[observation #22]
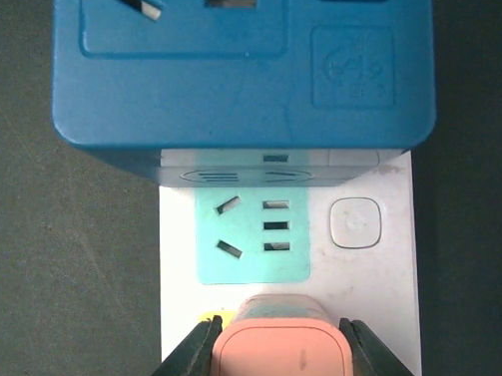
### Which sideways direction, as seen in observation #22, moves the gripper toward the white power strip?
Right.

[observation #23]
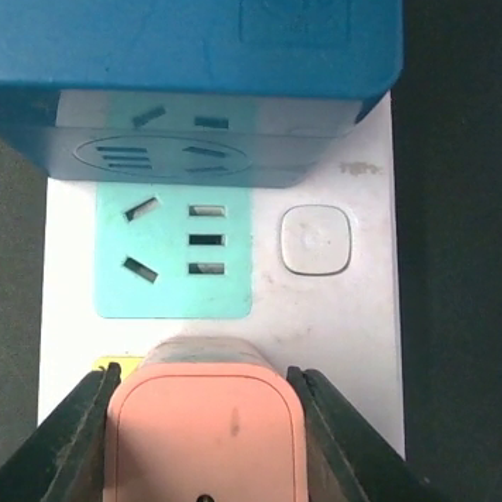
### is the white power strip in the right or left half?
Right.

